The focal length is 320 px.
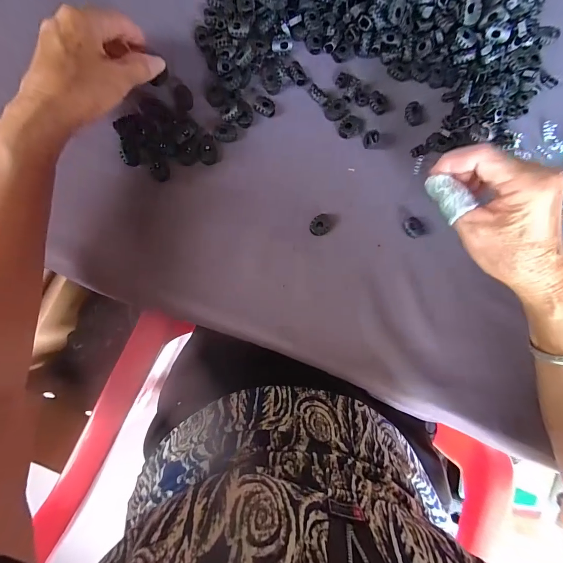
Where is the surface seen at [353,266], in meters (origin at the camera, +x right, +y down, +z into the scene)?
(0.072, -0.015, 0.316)

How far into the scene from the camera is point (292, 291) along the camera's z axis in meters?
0.31

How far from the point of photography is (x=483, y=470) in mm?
354

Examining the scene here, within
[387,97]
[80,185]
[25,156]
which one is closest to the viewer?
[25,156]

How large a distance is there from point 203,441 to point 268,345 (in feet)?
0.37

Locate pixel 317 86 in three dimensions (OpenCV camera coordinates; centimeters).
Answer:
(3.8, -20.4, 33.3)

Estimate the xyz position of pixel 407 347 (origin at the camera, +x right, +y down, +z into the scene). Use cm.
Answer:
(12.5, 6.5, 31.6)

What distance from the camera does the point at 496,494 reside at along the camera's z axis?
33.7 centimetres

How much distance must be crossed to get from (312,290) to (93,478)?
0.28 meters

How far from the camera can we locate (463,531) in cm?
34.9

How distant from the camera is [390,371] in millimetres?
305

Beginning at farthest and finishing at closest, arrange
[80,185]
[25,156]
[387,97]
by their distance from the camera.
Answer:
[387,97], [80,185], [25,156]

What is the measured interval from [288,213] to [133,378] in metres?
0.24

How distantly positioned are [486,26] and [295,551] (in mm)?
477

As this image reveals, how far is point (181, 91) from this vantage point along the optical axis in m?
0.32

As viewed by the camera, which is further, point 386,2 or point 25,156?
point 386,2

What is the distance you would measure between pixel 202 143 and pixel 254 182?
0.214ft

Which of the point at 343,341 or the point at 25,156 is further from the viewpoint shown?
the point at 343,341

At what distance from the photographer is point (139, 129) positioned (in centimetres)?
31.1

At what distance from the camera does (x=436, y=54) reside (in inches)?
13.40

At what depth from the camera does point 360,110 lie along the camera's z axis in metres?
0.34

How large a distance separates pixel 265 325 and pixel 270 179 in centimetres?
14.6
